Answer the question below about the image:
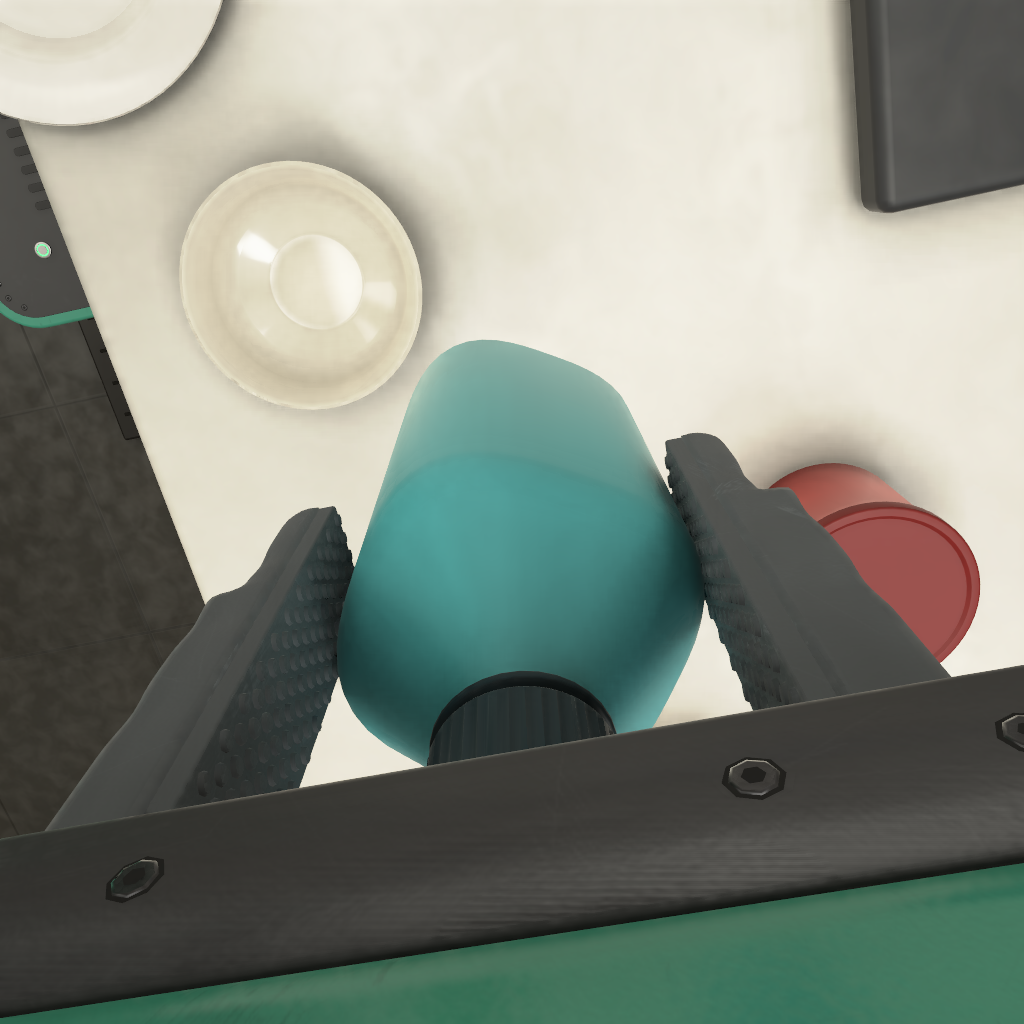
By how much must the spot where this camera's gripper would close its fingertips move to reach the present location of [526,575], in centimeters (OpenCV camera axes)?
(0.3, 0.7, -5.3)

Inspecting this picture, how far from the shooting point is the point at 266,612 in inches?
5.52

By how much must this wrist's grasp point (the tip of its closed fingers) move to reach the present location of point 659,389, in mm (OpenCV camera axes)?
(90, -76, 334)

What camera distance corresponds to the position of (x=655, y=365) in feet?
1.687

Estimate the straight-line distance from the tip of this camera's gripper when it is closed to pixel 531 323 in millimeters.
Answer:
340

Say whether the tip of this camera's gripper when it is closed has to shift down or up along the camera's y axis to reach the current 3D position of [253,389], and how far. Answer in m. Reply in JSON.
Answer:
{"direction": "up", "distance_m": 0.070}

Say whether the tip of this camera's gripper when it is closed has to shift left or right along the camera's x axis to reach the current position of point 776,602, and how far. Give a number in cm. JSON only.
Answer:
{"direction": "right", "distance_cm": 3.5}

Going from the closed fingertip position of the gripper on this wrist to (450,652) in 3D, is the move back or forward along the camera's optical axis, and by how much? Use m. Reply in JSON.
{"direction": "back", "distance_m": 0.056}

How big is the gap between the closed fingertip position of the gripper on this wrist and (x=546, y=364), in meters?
0.053

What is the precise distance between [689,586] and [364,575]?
0.056m

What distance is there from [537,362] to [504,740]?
0.417 feet

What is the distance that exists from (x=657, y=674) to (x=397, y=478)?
0.056 m

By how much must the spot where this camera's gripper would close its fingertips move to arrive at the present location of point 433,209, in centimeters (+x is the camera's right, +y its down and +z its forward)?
(-4.3, -17.2, 29.7)

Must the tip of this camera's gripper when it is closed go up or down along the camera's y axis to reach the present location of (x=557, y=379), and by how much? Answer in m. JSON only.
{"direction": "up", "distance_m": 0.035}

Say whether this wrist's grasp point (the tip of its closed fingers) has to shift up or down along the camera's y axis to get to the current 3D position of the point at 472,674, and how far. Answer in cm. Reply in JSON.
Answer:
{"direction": "down", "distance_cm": 2.1}

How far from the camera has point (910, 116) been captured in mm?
431

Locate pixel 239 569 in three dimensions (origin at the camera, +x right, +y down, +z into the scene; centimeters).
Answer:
(-17.9, 3.8, 56.7)

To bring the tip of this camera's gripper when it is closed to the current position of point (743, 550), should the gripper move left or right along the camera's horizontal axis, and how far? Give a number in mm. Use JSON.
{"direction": "right", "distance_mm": 34}

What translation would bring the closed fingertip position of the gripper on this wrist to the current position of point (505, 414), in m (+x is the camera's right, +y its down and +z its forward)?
(-0.001, -0.022, -0.017)

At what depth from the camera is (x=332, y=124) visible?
1.531 ft
